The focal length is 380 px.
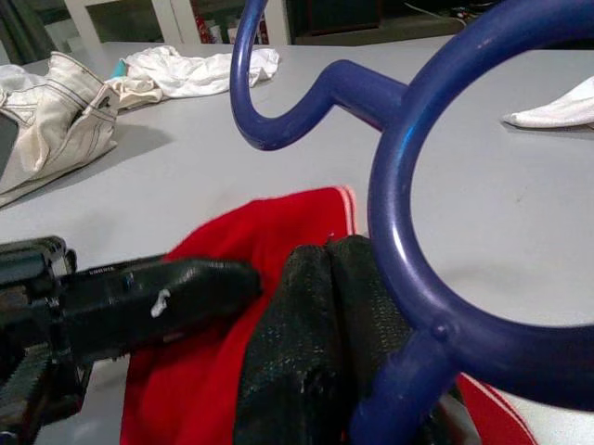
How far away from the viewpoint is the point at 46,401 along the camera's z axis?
12.1 centimetres

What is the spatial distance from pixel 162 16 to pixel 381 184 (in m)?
1.411

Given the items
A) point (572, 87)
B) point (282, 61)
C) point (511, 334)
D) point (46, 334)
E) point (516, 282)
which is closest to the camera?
point (511, 334)

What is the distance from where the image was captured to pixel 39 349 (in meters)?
0.128

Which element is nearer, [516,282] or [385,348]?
[385,348]

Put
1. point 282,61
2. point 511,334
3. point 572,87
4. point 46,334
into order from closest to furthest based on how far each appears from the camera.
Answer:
point 511,334, point 46,334, point 572,87, point 282,61

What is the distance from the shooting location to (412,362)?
54 millimetres

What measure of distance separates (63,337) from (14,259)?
0.102 feet

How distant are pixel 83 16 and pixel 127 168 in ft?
3.972

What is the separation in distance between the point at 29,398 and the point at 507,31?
149mm

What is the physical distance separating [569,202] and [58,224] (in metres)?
0.404

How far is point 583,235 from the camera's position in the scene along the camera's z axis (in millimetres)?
231

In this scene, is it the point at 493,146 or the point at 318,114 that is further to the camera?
the point at 493,146

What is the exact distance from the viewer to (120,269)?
0.475 ft

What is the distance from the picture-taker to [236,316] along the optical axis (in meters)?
0.150

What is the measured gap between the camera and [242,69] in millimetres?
91

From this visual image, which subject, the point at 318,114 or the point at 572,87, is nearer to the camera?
the point at 318,114

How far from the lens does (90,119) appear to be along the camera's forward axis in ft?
1.291

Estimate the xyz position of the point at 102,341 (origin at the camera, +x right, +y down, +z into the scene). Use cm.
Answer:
(-6.8, 4.3, 13.1)

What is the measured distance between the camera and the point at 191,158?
15.84 inches

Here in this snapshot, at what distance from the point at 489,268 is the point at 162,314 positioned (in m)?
0.183

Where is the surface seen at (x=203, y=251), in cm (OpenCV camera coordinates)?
(-4.0, 1.4, 16.1)

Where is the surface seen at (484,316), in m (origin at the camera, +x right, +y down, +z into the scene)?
(0.027, 0.014, 0.054)
